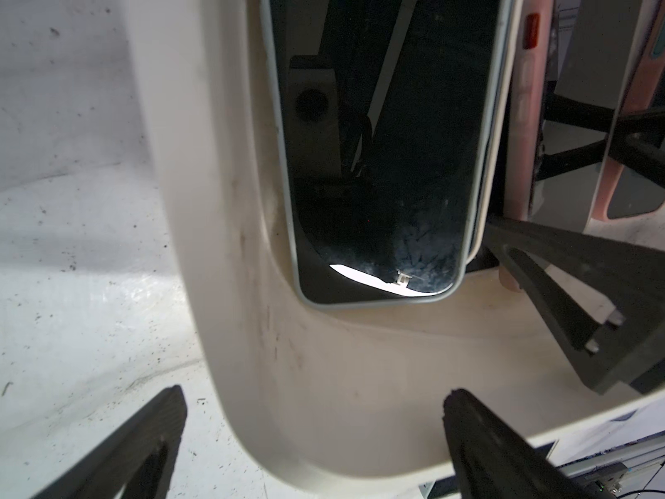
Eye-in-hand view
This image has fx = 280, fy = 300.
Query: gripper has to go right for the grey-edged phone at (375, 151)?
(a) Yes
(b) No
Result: a
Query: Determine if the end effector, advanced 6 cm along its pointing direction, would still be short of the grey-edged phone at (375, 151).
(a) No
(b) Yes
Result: a
